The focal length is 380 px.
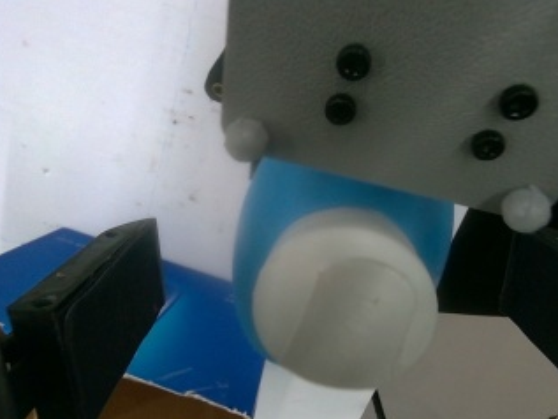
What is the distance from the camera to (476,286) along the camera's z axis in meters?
0.483

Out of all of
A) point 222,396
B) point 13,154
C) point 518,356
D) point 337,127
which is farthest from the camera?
point 518,356

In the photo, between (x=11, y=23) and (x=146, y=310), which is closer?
(x=146, y=310)

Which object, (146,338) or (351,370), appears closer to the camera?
(351,370)

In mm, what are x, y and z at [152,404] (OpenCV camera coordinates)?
(-120, 185, 365)

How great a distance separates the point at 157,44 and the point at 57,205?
200mm

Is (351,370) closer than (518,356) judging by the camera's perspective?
Yes

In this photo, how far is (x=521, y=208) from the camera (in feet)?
0.153

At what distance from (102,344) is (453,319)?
1.218 m

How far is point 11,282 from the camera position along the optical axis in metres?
0.307

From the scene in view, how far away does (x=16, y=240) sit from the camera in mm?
428

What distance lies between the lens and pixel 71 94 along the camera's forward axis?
37.6 centimetres

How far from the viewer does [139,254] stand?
0.104 m

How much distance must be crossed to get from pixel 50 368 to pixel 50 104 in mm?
380

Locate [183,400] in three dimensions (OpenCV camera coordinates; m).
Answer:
(-0.093, 0.188, 0.378)

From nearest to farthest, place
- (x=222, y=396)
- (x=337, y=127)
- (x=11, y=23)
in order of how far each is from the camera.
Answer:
1. (x=337, y=127)
2. (x=222, y=396)
3. (x=11, y=23)

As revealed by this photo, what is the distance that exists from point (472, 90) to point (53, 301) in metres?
0.078

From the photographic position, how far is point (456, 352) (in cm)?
115.2

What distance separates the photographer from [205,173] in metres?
0.383

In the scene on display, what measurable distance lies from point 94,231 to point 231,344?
0.680ft

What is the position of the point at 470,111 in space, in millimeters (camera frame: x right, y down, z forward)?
(22, -11, 44)

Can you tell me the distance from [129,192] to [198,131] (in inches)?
3.89

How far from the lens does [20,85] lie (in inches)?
14.93
